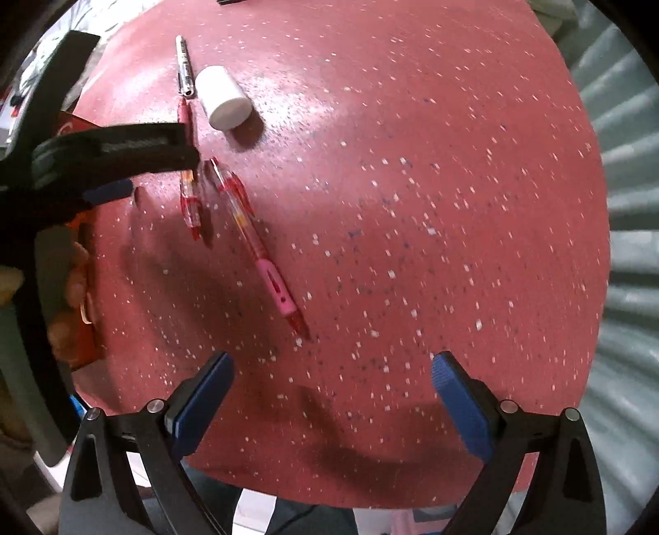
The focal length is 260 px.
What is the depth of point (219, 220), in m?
0.171
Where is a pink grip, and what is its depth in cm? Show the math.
Pixel: (268, 272)
Endpoints: (261, 259), (291, 314)
Size in pixels = √((291 - 261)² + (314 - 259)²) = 63 px
Actual size ≈ 4.2 cm
Distance = focal length × actual size / size in pixels = 260 × 4.2 / 63 = 17.3 cm
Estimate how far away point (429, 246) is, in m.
0.155
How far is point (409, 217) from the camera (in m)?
0.155
